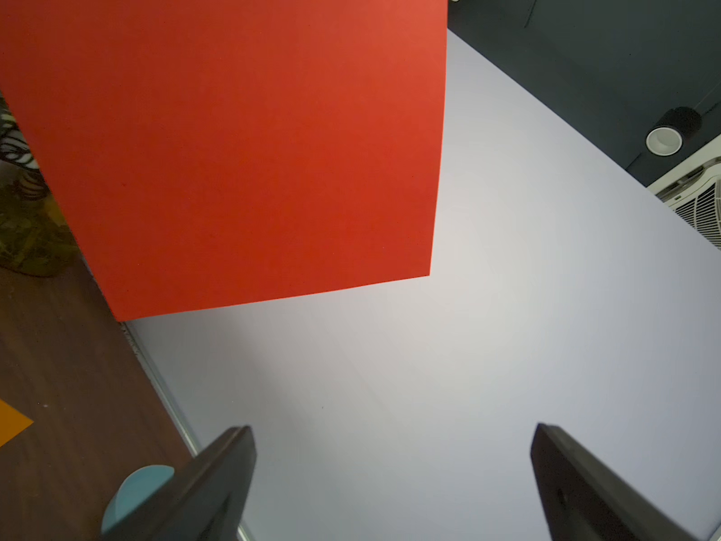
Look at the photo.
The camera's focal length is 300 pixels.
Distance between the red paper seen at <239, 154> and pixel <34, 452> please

About 49.0 centimeters

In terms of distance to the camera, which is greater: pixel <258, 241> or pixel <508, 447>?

Pixel <508, 447>

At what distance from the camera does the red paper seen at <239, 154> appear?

About 15.2 centimeters

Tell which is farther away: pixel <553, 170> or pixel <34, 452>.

Pixel <553, 170>

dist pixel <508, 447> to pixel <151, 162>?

About 57.3 centimeters

